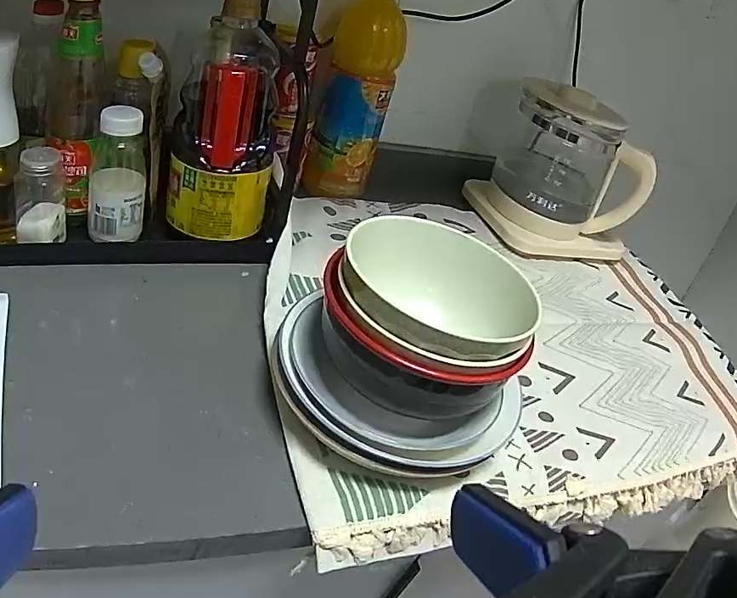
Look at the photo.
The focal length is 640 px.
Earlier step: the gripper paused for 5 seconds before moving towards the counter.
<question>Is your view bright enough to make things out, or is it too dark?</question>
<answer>Bright enough.</answer>
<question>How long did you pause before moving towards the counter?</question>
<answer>I paused for 5 seconds.</answer>
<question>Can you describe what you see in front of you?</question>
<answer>I see a stack of bowls and plates on a patterned, fringed cloth, with a glass kettle behind it and bottles and jars on a dark rack beside a grey counter.</answer>
<question>Give me the depth of the kettle at pixel (561, 168). No need to be exact.</question>
<answer>Maybe 74 cm.</answer>
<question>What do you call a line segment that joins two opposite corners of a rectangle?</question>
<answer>It is called a diagonal.</answer>
<question>Is the patterned cloth at pixel (644, 368) in excess of 100 cm from the lens?</question>
<answer>No</answer>
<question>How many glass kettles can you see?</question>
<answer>Just one.</answer>
